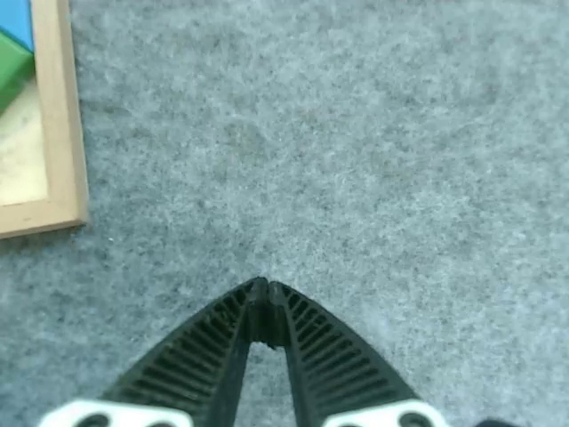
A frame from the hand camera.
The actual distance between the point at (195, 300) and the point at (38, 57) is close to 0.099 m.
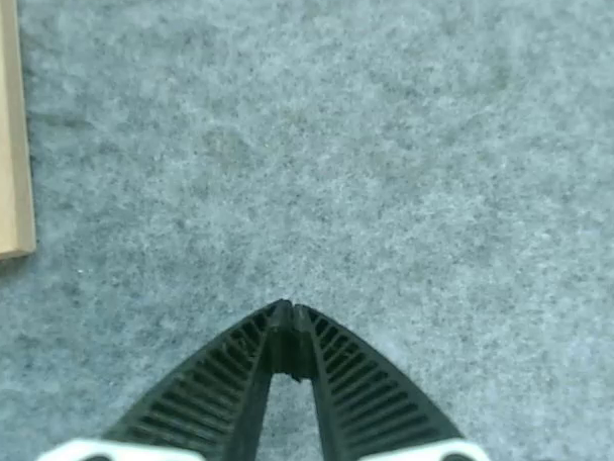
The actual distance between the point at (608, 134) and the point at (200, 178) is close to 0.127 m.
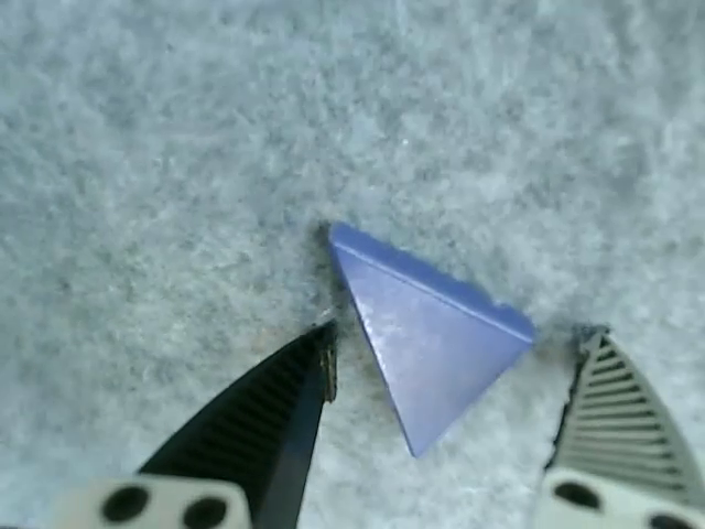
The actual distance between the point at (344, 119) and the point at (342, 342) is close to 0.052 m.
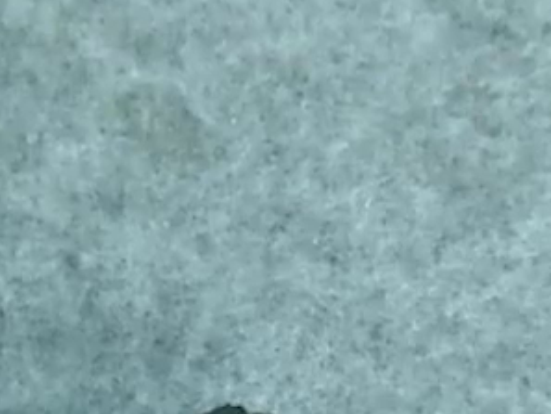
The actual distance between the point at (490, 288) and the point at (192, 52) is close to 0.064 m.
